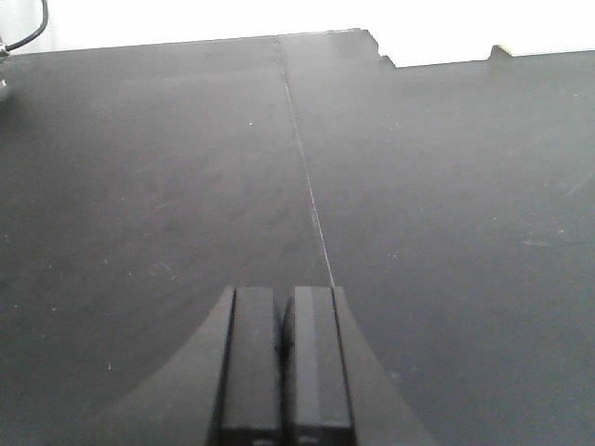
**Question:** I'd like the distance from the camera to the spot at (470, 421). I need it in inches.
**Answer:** 9.0

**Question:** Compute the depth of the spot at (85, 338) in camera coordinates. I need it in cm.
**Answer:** 28.0

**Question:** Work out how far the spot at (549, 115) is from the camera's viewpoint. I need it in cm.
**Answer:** 48.8

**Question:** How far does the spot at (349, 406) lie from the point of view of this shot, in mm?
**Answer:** 73

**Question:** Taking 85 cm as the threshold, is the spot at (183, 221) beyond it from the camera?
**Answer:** nope

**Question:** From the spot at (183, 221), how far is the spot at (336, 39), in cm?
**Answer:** 49.9

